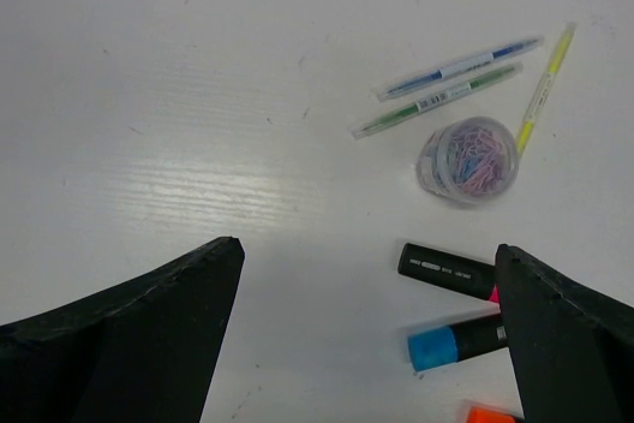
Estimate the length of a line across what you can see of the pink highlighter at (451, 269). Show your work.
Actual span ≈ 2.5 cm
Edges: (446, 288), (455, 256)
Span in pixels = √((455 - 446)² + (288 - 256)²) = 33 px
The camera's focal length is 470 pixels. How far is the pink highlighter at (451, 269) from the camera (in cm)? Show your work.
Depth = focal length · actual span / span in pixels = 470 · 2.5 / 33 = 35.6 cm
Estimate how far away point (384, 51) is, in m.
0.365
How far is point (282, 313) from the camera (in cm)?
33.5
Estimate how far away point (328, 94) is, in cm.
35.3
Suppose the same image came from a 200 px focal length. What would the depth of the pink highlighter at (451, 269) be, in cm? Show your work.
Depth = focal length · actual span / span in pixels = 200 · 2.5 / 33 = 15.2 cm
